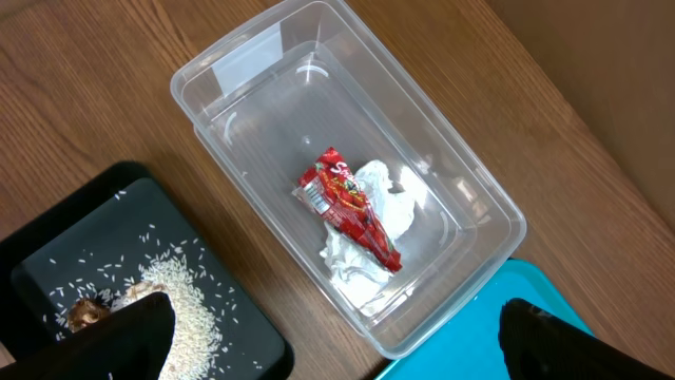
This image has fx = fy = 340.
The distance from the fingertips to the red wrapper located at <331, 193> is 9.6 inches.
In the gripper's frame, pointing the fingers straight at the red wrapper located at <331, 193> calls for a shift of 0.3 inches left and 3.1 inches down.
